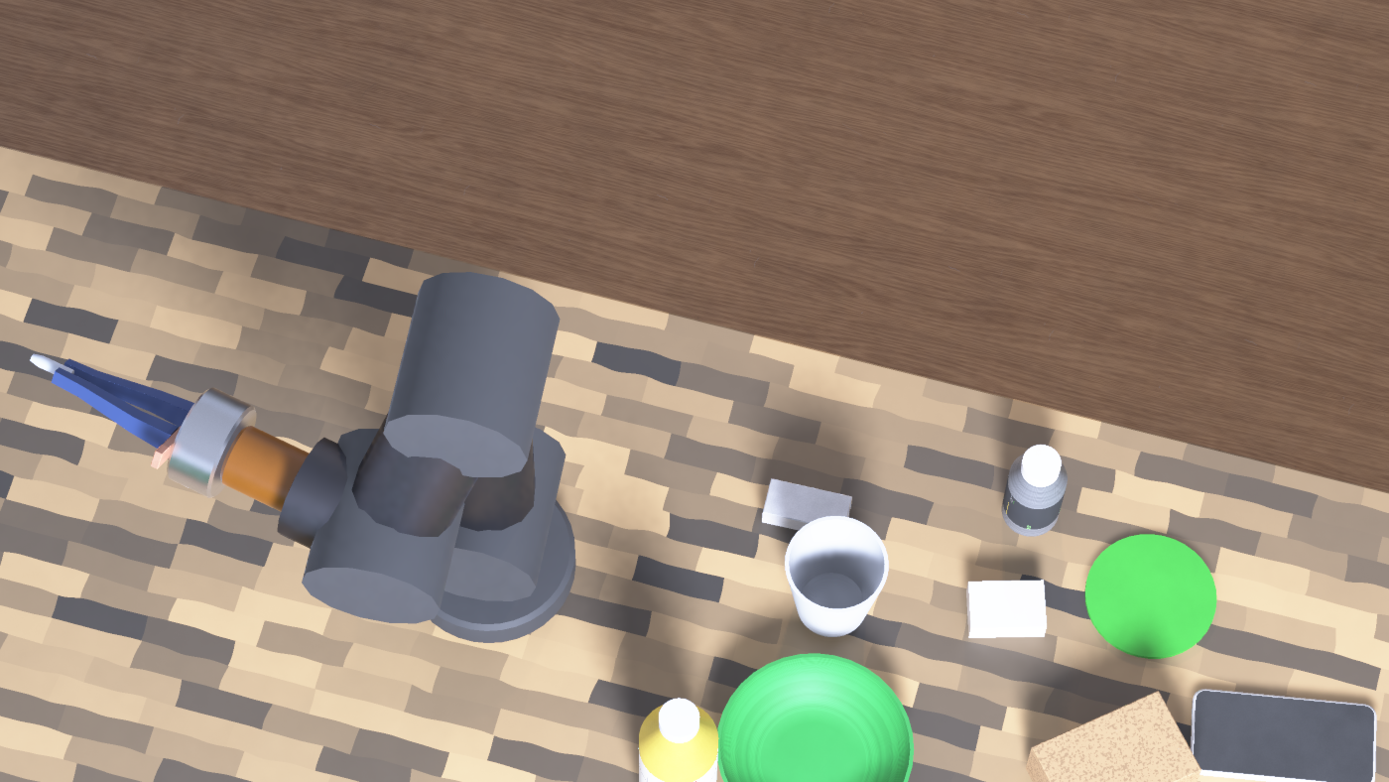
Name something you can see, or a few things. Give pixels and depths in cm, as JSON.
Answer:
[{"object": "block", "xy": [1006, 608], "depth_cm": 293.8}, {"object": "bottle", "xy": [678, 744], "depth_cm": 276.4}]

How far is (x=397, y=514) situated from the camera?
2.69 metres

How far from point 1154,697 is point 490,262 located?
1138 mm

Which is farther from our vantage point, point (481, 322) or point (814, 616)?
point (814, 616)

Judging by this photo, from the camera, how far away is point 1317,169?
3.85m

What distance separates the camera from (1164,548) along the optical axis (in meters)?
2.98

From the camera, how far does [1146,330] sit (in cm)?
377.8

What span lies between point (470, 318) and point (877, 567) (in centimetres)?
46.3

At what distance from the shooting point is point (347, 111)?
387.0cm

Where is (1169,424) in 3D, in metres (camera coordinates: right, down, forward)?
(0.471, 0.033, 3.737)

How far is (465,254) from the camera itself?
12.482 ft

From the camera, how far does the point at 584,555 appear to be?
117.18 inches

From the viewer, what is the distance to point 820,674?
2.92 m

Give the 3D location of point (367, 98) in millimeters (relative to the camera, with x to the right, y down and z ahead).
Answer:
(-336, -300, 3876)

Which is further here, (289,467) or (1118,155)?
(1118,155)

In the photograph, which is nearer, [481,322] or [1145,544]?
[481,322]

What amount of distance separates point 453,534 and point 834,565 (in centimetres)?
35.9

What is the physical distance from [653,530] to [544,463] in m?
0.17
